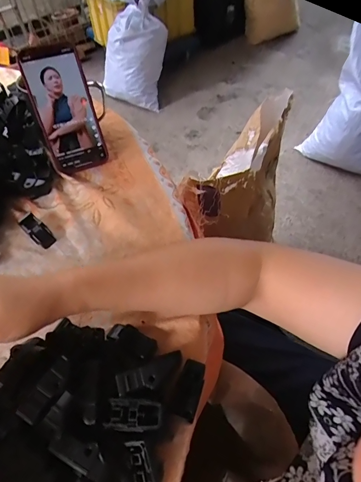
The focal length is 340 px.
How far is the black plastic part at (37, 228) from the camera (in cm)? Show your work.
Edges: (23, 216), (51, 246)
Real size across the view ≈ 4.9 cm
Size in pixels = sqrt((51 - 23)^2 + (246 - 216)^2) = 41 px
Depth = focal length * real size / size in pixels = 340 * 4.9 / 41 = 40.6 cm
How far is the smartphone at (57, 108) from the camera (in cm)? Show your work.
Edges: (43, 45), (84, 169)
Real size across the view ≈ 17.3 cm
Size in pixels = sqrt((84 - 43)^2 + (169 - 45)^2) = 131 px
Depth = focal length * real size / size in pixels = 340 * 17.3 / 131 = 44.9 cm
